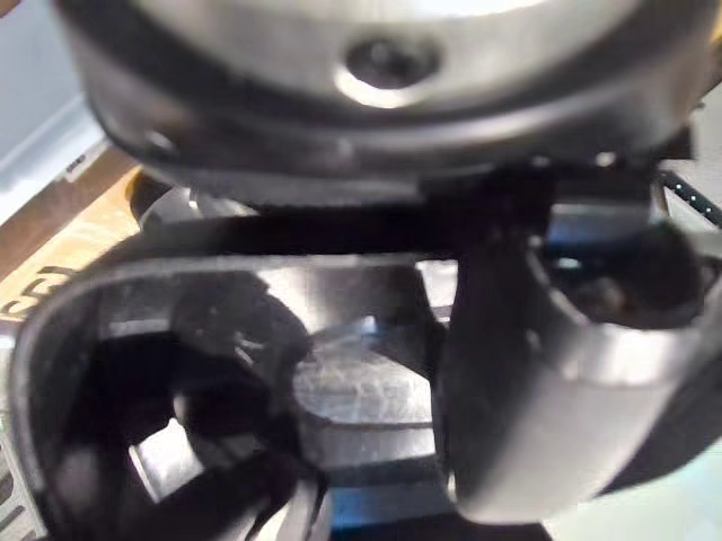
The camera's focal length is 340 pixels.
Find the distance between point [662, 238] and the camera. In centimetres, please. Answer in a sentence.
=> In this image, the depth of point [662, 238] is roughly 4.4 cm.
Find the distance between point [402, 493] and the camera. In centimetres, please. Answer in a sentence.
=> In this image, the depth of point [402, 493] is roughly 12.4 cm.
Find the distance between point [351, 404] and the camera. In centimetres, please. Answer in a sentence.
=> In this image, the depth of point [351, 404] is roughly 13.0 cm.
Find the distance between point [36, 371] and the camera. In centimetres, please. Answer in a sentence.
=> In this image, the depth of point [36, 371] is roughly 7.0 cm.
